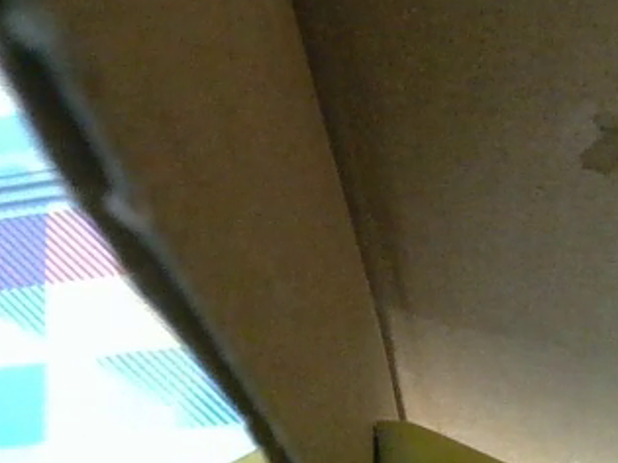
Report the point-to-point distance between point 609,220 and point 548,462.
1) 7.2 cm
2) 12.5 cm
1) 7.2 cm
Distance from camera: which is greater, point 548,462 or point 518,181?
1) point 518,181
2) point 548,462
2) point 548,462
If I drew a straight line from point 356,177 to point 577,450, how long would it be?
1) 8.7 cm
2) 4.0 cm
1) 8.7 cm
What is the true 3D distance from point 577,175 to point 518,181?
0.7 cm
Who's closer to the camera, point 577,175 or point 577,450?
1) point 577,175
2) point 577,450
1) point 577,175
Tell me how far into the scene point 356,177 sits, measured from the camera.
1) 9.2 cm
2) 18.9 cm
1) 9.2 cm
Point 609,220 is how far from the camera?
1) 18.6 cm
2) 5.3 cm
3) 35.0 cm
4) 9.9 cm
4) 9.9 cm
